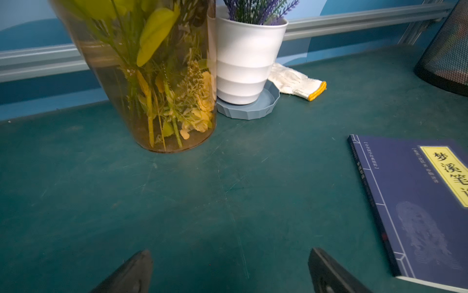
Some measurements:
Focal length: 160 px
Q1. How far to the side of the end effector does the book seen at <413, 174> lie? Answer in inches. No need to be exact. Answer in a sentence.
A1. Laterally, the book seen at <413, 174> lies away from the gripper tips by 9 inches right.

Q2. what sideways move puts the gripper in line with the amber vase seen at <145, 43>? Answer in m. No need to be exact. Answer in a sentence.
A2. Seen from the wrist camera, the amber vase seen at <145, 43> is offset from the fingertips by 0.07 meters left.

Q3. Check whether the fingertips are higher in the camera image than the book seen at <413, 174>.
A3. No.

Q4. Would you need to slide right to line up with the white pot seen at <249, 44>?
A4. yes

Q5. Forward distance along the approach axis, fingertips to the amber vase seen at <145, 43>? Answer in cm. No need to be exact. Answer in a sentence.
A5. The amber vase seen at <145, 43> lies ahead of the gripper tips, along the gripper axis, by 10 centimeters.

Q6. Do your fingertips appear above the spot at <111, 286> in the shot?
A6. Yes.

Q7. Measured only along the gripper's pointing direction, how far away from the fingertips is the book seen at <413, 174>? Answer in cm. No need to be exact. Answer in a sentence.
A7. Along the tool axis, the book seen at <413, 174> sits beyond the tool tip by 11 centimeters.

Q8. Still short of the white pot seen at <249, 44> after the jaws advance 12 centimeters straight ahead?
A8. yes

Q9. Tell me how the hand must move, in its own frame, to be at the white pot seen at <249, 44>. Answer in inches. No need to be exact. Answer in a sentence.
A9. The TCP reaches the white pot seen at <249, 44> after a tool-frame translation of 1 inch right, 4 inches up and 7 inches forward.

